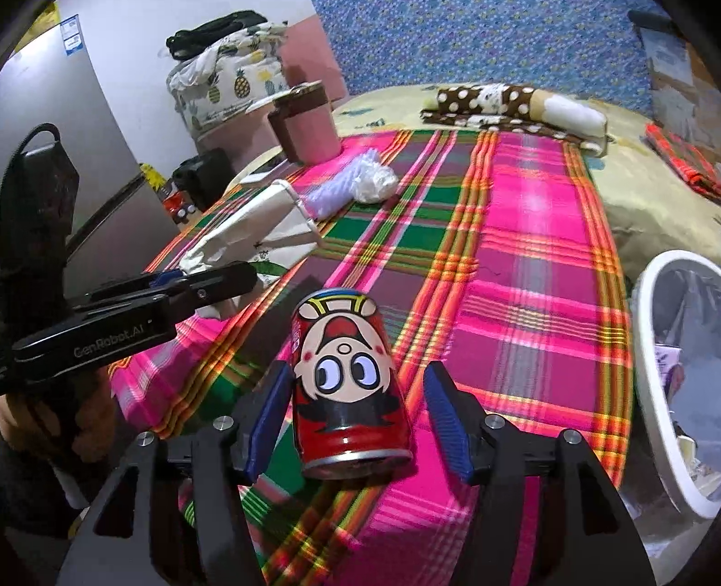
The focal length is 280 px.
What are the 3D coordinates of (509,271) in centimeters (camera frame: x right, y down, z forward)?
(10.6, -1.5, 18.1)

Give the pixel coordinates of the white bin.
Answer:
(654, 342)

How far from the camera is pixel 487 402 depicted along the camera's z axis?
12.8cm

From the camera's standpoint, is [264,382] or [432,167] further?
[432,167]

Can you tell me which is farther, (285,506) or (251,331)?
(251,331)

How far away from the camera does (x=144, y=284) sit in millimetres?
151

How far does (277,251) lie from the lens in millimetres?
165

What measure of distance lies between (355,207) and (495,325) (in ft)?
0.647

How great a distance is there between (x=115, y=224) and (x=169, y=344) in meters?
0.692

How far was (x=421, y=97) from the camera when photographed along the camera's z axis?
0.926 metres

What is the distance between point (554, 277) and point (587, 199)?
0.140m

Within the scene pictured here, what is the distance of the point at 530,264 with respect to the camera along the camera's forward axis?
7.09 inches

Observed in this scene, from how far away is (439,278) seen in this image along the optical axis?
196 millimetres

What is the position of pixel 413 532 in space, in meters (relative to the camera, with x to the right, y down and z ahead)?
(0.025, 0.109, 0.093)

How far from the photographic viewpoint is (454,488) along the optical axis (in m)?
0.103

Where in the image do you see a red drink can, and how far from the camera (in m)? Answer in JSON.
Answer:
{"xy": [350, 383], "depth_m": 0.103}

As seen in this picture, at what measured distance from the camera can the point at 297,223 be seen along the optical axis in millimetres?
164

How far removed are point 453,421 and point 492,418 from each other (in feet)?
0.042

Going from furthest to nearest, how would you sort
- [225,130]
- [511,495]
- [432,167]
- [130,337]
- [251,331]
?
1. [225,130]
2. [432,167]
3. [251,331]
4. [130,337]
5. [511,495]
